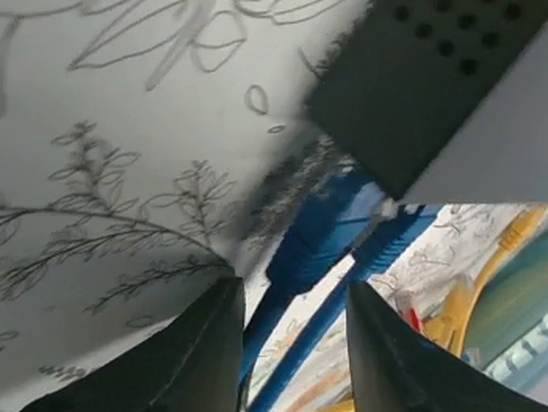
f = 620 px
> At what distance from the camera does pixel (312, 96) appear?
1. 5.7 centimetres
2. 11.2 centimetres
2. 11.2 centimetres
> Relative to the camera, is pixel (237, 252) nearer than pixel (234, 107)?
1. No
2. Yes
1. No
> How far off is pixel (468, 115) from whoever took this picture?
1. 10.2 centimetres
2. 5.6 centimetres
1. 10.2 centimetres
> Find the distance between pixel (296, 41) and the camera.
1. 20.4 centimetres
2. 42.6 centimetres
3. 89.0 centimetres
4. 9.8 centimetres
4. 9.8 centimetres
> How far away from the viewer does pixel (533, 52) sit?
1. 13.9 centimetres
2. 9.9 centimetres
2. 9.9 centimetres
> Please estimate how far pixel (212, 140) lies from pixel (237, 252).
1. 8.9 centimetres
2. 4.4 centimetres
2. 4.4 centimetres
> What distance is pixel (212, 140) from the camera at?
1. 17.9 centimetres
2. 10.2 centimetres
2. 10.2 centimetres
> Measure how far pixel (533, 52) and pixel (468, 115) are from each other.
1.4 centimetres
